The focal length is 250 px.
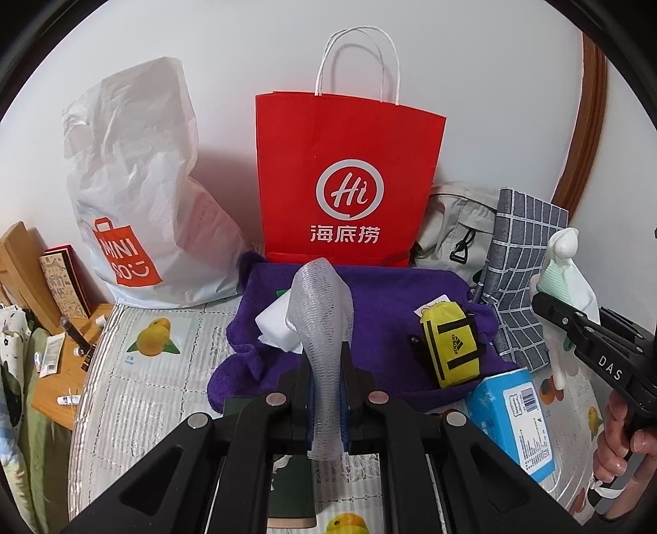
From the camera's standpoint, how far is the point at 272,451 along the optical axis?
2.47 inches

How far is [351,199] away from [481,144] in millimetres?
320

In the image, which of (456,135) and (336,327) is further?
(456,135)

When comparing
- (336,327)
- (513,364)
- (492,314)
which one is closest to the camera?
(336,327)

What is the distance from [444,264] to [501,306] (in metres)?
0.135

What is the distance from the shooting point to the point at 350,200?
0.307 meters

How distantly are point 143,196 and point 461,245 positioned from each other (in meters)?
0.445

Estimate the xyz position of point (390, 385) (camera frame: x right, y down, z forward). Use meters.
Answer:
(0.080, 0.120, 0.282)

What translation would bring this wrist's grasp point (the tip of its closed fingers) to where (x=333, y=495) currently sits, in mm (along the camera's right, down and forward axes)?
(9, 179, 61)

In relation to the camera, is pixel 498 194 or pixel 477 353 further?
pixel 498 194

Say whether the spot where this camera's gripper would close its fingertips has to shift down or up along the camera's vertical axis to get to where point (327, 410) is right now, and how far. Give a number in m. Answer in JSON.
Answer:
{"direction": "down", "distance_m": 0.024}

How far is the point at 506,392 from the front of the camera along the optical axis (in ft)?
0.714

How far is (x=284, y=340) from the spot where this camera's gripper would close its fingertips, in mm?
157

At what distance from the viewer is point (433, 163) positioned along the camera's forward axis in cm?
27.7

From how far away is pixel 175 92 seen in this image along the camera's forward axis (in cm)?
14.8

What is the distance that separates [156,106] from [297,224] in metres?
0.231

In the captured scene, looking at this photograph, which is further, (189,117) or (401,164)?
(401,164)

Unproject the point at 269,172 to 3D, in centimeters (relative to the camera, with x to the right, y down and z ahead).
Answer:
(-6.5, -13.5, 27.4)

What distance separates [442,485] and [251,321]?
0.281 m

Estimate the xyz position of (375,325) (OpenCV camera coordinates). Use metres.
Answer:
(0.072, 0.055, 0.346)

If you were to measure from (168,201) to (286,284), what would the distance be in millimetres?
205

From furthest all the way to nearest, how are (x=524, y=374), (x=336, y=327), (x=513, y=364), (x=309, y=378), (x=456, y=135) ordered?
(x=456, y=135)
(x=513, y=364)
(x=524, y=374)
(x=336, y=327)
(x=309, y=378)

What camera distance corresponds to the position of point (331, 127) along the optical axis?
24.0 centimetres

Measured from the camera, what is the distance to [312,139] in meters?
0.248

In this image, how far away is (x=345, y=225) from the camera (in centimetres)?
33.2

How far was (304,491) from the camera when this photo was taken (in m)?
0.150

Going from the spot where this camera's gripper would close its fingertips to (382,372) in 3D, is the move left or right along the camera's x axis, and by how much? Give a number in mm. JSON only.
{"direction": "right", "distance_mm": 72}
